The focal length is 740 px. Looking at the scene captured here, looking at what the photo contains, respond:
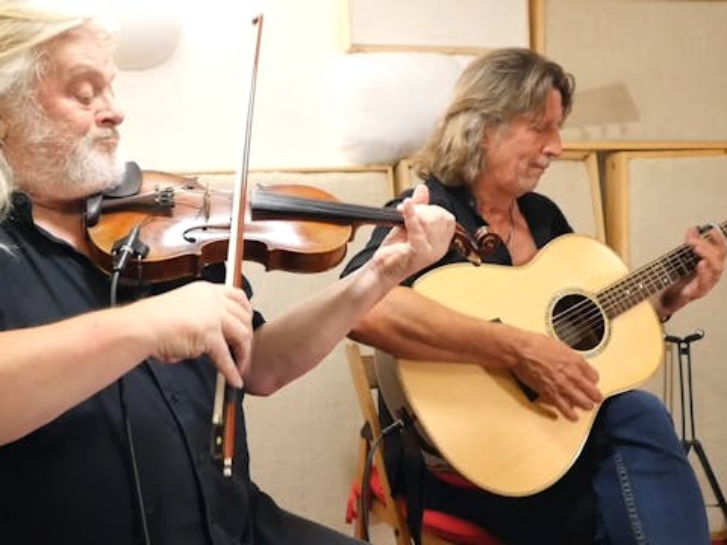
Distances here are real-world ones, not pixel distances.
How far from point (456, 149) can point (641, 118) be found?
3.44 feet

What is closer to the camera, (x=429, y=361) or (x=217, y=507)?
(x=217, y=507)

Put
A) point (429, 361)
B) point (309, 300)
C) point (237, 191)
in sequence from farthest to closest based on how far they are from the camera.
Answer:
point (429, 361) → point (309, 300) → point (237, 191)

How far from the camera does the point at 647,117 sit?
257 cm

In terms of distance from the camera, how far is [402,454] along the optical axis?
1.58 m

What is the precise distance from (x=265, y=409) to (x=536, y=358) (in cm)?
83

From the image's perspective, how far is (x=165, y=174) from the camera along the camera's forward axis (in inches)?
48.2

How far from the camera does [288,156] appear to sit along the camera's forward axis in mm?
2212

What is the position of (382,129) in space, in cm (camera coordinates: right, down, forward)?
(5, -42, 217)

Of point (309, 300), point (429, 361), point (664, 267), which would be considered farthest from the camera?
point (664, 267)

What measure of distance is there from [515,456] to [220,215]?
0.75 m

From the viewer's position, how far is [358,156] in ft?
7.22

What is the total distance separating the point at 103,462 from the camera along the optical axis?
2.86 ft

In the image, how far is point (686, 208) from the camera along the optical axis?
2.48m

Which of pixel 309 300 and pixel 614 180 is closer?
pixel 309 300

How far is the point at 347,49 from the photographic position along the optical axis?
219 cm

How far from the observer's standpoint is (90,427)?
2.86 ft

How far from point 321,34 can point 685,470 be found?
1544mm

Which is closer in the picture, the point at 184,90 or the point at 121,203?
the point at 121,203

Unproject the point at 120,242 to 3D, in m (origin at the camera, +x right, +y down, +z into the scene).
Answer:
(-0.33, -0.04, 0.98)

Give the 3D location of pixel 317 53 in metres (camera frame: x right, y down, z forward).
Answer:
(-0.14, -0.66, 2.24)

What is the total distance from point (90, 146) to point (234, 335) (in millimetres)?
468

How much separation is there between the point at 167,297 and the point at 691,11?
2.47 meters
